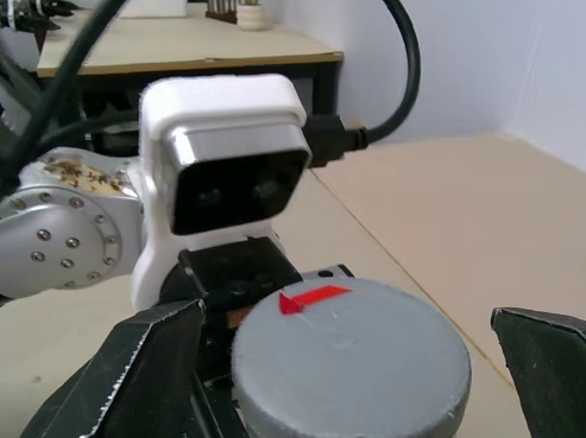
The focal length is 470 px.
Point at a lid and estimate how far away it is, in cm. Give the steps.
Pixel: (351, 373)
Endpoints: (235, 377), (470, 377)
Size in pixels = 470 - 235 = 235 px
Physical size ≈ 4.6 cm
Distance from the camera = focal length * physical size / size in pixels = 470 * 4.6 / 235 = 9.2 cm
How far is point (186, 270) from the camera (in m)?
0.162
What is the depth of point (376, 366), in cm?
9.0
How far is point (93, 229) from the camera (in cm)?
21.0
